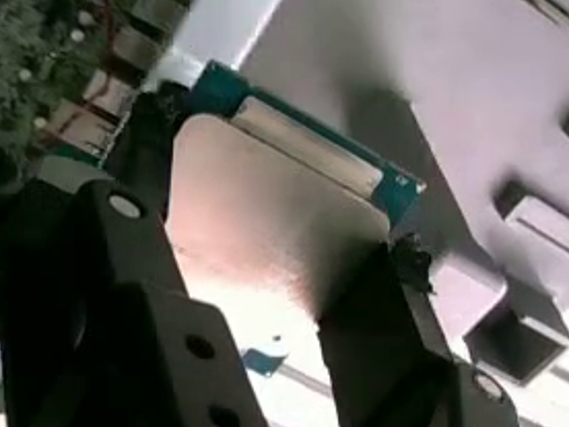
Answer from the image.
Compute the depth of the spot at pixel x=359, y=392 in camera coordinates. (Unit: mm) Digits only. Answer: 138
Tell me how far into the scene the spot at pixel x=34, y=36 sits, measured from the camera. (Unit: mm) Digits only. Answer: 335
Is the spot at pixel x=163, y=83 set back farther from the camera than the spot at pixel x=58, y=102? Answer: nope
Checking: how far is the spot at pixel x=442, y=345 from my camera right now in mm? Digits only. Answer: 131
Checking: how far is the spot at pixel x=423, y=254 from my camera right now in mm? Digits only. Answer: 154
